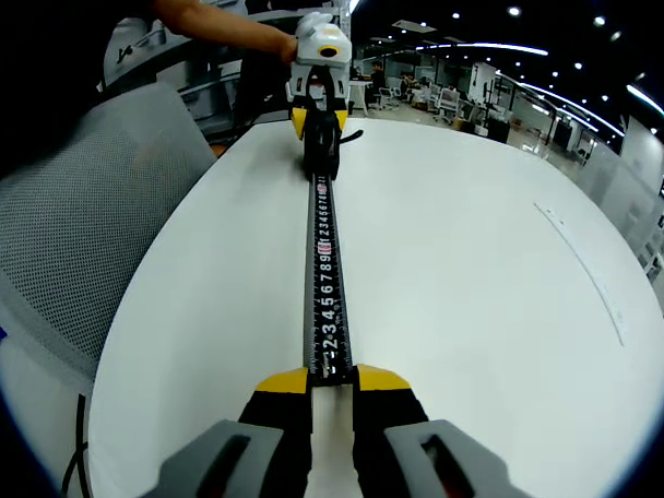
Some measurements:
is the camera less than 0.05 m away from pixel 180,421
Answer:
Nope
camera to pixel 448,364 distance pls
A rough figure will do.
Answer:
About 0.12 m from the camera.
How do pixel 303,296 and pixel 489,228 compare, which is closer to the camera?
Answer:
pixel 303,296
Estimate the distance between the camera and pixel 465,377. A rough figure will do.
Answer:
Roughly 0.12 m from the viewpoint.
Need depth of pixel 513,189 from the camera. A rough figure will do.
Answer:
It's 0.32 m away.
Tell me the distance from the viewpoint to pixel 347,403. A rough figure will do.
Answer:
I'd say 0.11 m.
If I drew a straight line from pixel 347,403 to pixel 303,296, how long would it be? A rough figure will do.
Answer:
It comes to 0.08 m.
